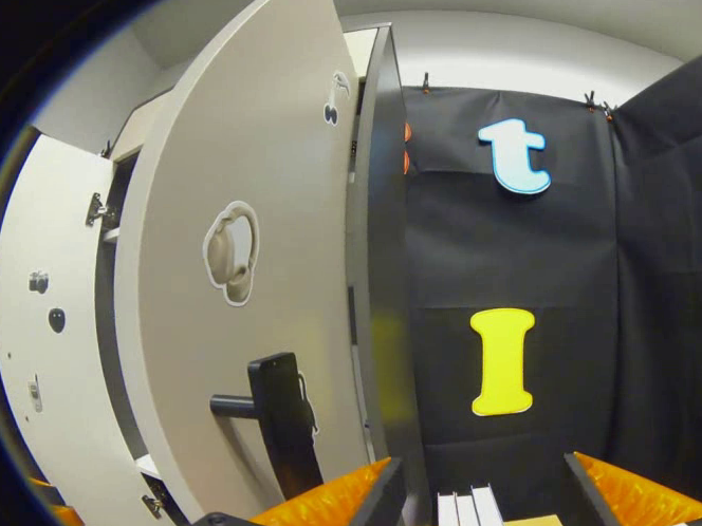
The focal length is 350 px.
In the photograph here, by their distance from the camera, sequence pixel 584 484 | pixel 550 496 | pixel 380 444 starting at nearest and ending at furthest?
pixel 584 484
pixel 380 444
pixel 550 496

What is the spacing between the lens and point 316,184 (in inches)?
10.57

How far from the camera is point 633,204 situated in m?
0.591

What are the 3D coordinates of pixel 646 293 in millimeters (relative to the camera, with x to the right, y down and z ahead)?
(636, 55, 527)

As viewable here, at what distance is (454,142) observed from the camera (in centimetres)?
79.1

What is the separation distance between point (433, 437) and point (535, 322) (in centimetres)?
37.4

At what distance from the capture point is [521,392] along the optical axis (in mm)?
616

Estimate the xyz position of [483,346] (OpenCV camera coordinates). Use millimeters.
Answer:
(276, 202, 651)

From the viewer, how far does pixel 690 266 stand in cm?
40.2

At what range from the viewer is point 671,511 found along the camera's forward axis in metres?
0.035

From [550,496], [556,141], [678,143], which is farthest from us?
[556,141]

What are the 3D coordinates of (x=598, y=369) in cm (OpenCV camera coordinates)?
(56.9, 28.0, 59.4)

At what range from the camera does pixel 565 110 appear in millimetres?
773

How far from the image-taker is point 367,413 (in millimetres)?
297

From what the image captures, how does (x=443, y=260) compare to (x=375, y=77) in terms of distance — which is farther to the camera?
(x=443, y=260)

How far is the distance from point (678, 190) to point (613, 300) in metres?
0.352

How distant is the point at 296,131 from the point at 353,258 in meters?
0.149

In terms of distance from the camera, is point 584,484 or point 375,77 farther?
point 375,77

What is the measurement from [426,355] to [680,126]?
836 mm

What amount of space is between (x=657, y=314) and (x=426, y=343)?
521mm

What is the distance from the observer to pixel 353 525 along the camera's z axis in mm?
77

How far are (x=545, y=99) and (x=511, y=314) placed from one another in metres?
0.757
